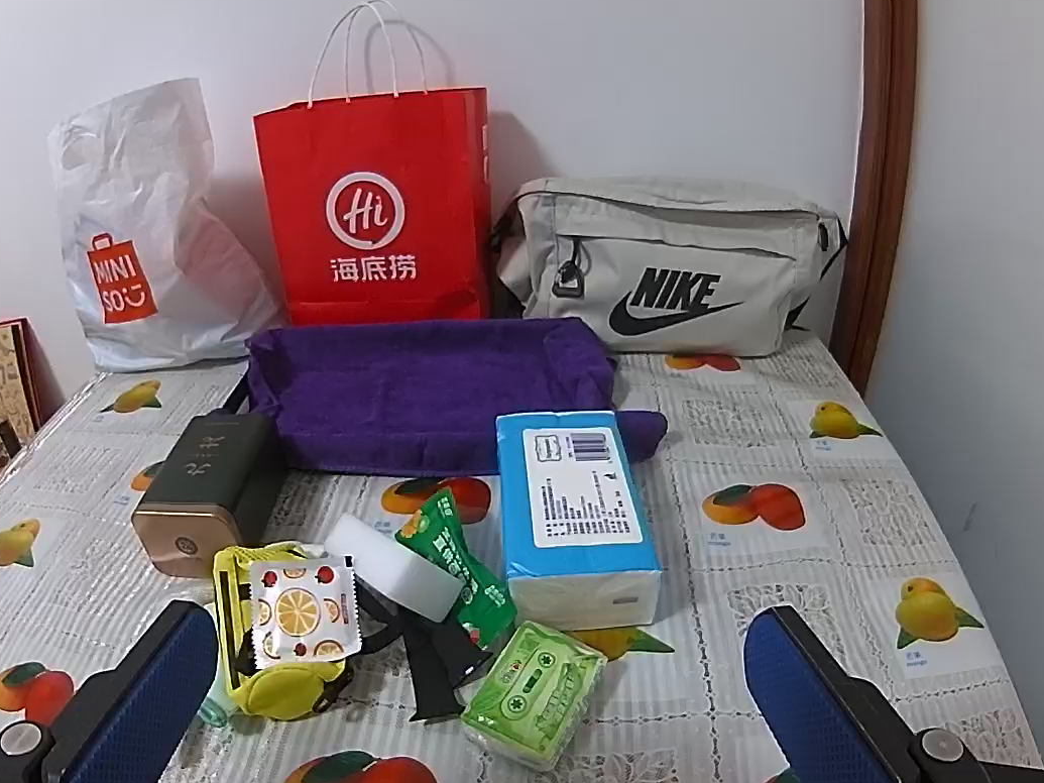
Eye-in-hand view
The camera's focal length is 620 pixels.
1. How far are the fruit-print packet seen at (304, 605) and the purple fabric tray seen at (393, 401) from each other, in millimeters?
281 millimeters
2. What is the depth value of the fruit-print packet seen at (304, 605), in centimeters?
33.5 centimeters
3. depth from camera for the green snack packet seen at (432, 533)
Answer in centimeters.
41.2 centimeters
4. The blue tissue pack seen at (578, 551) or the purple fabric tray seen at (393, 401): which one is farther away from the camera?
The purple fabric tray
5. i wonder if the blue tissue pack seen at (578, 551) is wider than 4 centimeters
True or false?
True
